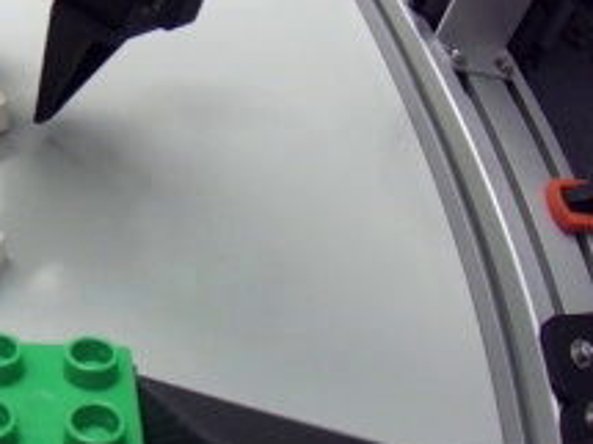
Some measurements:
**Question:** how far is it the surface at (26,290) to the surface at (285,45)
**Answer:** about 8.8 in

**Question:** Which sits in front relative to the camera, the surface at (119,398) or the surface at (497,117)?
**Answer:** the surface at (119,398)

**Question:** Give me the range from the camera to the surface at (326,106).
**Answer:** about 14.2 in

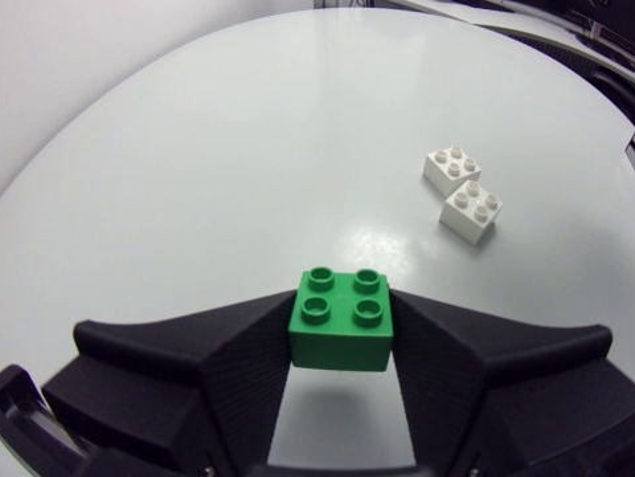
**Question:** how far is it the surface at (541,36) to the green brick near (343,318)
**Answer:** about 44.3 in

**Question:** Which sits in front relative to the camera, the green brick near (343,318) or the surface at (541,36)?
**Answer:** the green brick near (343,318)

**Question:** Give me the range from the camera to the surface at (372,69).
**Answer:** about 13.6 in

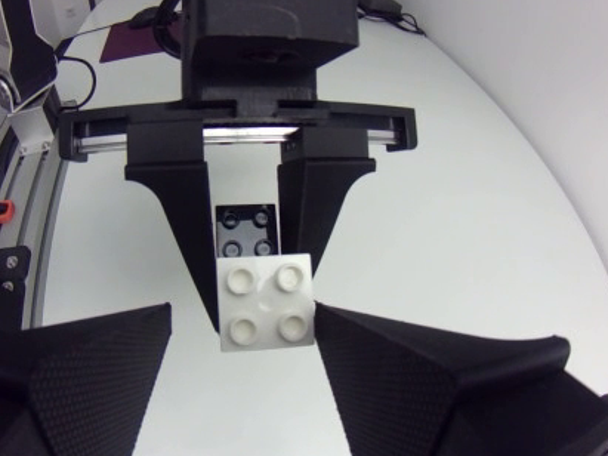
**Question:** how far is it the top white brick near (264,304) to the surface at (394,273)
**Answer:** about 11.1 in

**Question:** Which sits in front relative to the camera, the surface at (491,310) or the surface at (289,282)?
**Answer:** the surface at (289,282)

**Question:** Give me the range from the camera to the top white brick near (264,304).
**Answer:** about 4.3 in

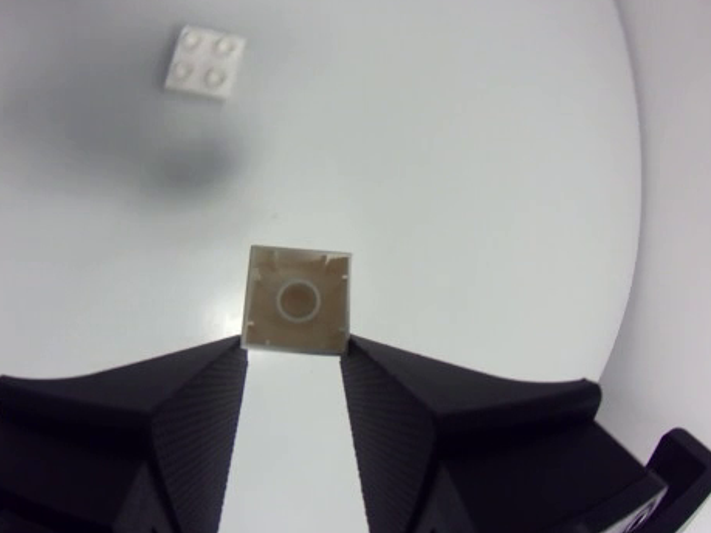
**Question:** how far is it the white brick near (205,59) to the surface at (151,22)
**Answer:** about 1.8 in

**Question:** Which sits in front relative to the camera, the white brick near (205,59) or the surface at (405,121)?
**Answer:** the white brick near (205,59)

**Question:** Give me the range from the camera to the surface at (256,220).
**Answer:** about 7.1 in

